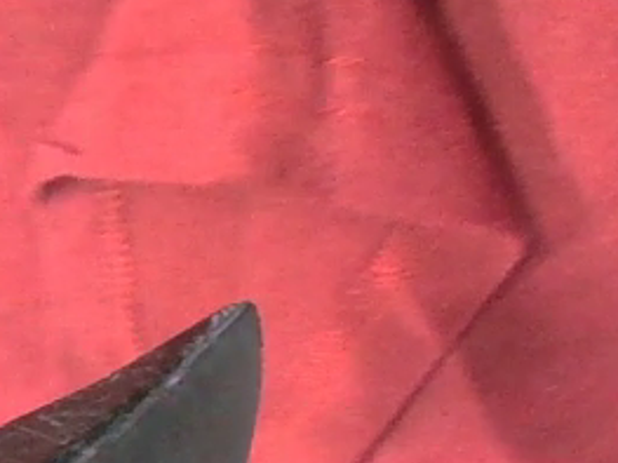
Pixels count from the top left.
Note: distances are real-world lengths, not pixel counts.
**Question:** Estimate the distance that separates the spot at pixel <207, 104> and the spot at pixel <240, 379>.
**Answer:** Around 6.5 cm.

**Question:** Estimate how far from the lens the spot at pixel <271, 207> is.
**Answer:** Looks like 19.1 cm.

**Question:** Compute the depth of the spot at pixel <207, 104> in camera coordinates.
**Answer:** The depth is 18.8 cm.

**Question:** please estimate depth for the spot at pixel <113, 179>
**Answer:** About 20.5 cm from the camera.

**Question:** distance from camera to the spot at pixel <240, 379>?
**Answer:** It's 14.5 cm away.

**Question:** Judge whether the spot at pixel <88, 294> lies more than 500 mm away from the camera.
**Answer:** No.

